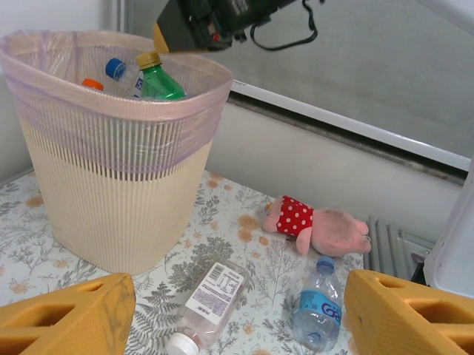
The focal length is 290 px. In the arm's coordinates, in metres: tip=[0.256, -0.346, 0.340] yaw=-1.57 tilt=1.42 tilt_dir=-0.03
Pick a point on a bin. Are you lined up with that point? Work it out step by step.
Bin: at (112, 184)
Spot straight below the gripper: below the image
Error right in the image ~ -0.117 m
Error up in the image ~ 0.210 m
Image right, in the arm's axes = (cos(yaw), sin(yaw)) = (cos(-1.57), sin(-1.57)) = (0.001, -1.000)
Image up, in the arm's axes = (-sin(yaw), cos(yaw)) = (1.000, 0.001)
Move = error right * image right + error up * image up = -0.117 * (0.001, -1.000) + 0.210 * (1.000, 0.001) = (0.210, 0.117) m
Goal = tip + move = (0.256, -0.346) + (0.210, 0.117) = (0.466, -0.229) m
Distance to move = sqrt(0.210**2 + 0.117**2) = 0.240 m
Lined up (within 0.02 m)? 0.240 >= 0.02, so no
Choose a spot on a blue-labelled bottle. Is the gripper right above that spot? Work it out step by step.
Blue-labelled bottle: at (317, 311)
Spot straight below the gripper: below the image
Error right in the image ~ 0.180 m
Error up in the image ~ 0.183 m
Image right, in the arm's axes = (cos(yaw), sin(yaw)) = (cos(-1.57), sin(-1.57)) = (0.001, -1.000)
Image up, in the arm's axes = (-sin(yaw), cos(yaw)) = (1.000, 0.001)
Move = error right * image right + error up * image up = 0.180 * (0.001, -1.000) + 0.183 * (1.000, 0.001) = (0.183, -0.180) m
Goal = tip + move = (0.256, -0.346) + (0.183, -0.180) = (0.439, -0.526) m
Distance to move = sqrt(0.183**2 + (-0.180)**2) = 0.257 m
Lined up (within 0.02 m)? 0.257 >= 0.02, so no
